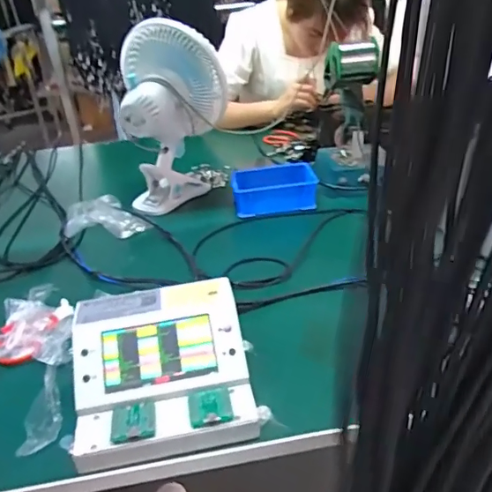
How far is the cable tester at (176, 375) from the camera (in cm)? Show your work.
Endpoints: (73, 392), (246, 357)
True span ~ 18.0 cm
Span in the image = sqrt((246 - 73)**2 + (392 - 357)**2) = 177 px
Focal length ~ 500 px
Distance from the camera = focal length * true span / span in the image = 500 * 18.0 / 177 = 50.8 cm
